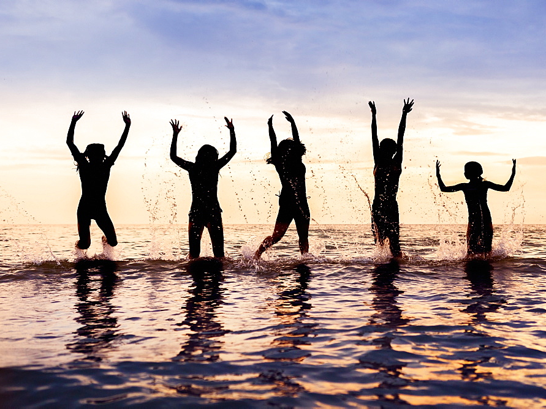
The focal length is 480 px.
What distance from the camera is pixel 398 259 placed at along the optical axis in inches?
416

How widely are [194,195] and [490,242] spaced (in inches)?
266

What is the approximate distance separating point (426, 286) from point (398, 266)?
2.31 metres

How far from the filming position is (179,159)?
391 inches

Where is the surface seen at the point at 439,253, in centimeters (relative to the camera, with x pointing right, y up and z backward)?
(412, -121, -1178)

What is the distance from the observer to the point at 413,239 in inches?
942

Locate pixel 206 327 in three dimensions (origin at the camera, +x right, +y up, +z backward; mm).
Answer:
(-685, -1268, -4927)

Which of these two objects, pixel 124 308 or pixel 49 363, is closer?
pixel 49 363

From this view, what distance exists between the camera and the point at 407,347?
162 inches

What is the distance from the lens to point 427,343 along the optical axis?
4266 mm

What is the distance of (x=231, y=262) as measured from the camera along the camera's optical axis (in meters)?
10.5

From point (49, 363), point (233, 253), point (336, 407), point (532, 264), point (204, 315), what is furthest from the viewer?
point (233, 253)

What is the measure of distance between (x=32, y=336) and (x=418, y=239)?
20768 millimetres

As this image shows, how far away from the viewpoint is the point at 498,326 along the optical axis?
489 centimetres

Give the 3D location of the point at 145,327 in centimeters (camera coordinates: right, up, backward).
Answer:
(-133, -128, -503)

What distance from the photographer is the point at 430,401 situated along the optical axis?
3.01 m

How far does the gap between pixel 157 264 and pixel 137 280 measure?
213 centimetres

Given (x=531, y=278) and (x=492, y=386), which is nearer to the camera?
(x=492, y=386)

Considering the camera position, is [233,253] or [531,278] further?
[233,253]

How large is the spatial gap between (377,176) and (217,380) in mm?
7230

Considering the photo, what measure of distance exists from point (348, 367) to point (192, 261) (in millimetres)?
7102

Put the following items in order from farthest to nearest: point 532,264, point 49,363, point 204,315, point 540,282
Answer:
point 532,264
point 540,282
point 204,315
point 49,363

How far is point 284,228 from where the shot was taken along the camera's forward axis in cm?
994
